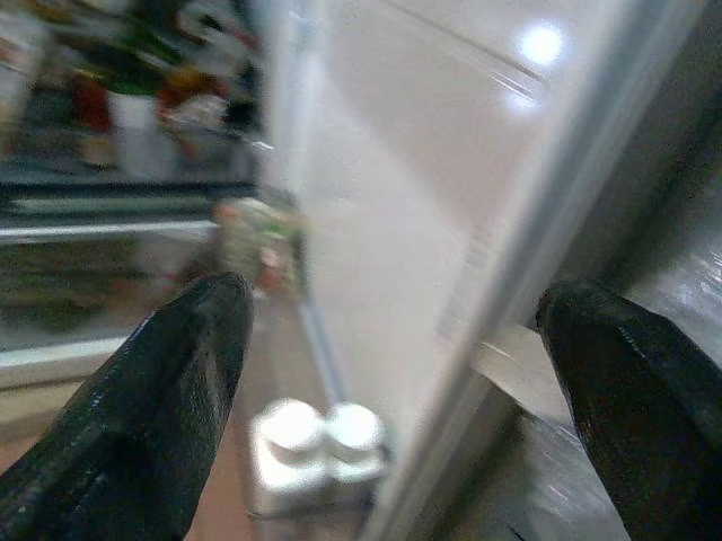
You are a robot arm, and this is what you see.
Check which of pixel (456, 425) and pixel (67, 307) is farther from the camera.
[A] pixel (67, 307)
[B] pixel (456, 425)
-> A
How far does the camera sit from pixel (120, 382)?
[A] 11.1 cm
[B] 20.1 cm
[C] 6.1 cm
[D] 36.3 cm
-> C
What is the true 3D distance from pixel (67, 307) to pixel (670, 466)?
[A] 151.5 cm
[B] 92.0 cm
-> B
